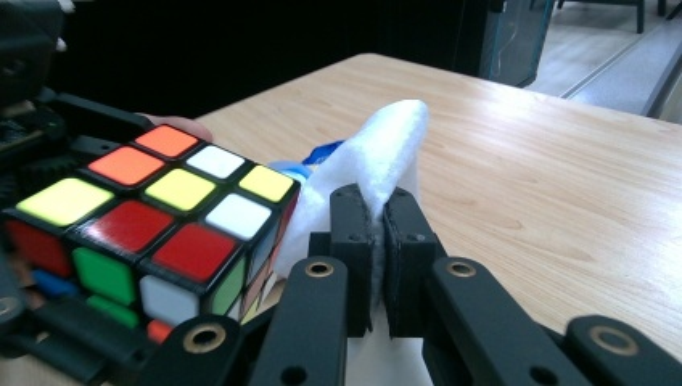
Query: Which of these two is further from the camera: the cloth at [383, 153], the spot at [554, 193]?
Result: the spot at [554, 193]
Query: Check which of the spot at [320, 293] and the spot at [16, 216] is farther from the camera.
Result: the spot at [16, 216]
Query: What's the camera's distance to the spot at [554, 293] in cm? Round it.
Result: 23 centimeters
